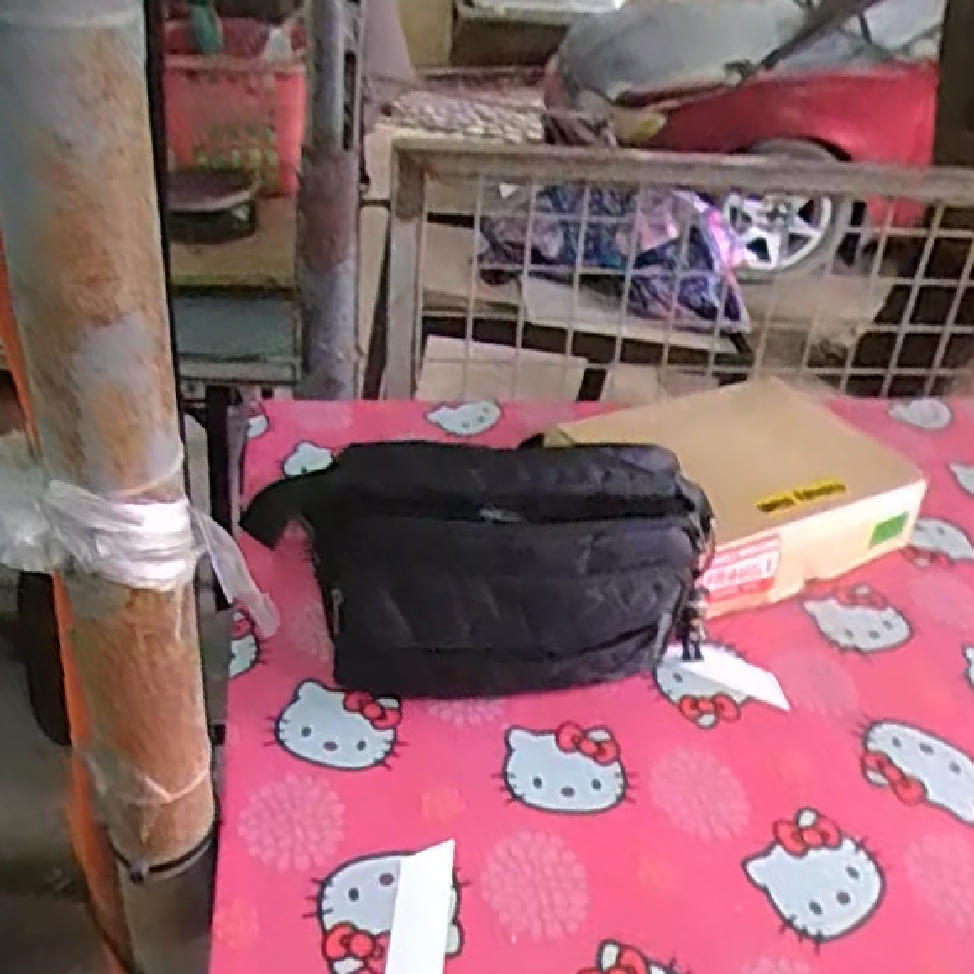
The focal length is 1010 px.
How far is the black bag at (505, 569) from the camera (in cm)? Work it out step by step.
Opposite edges: (242, 530), (714, 530)
Real size ≈ 32.1 cm
Size in the image = 714 - 242 = 472 px
Depth = focal length * real size / size in the image = 1010 * 32.1 / 472 = 68.7 cm
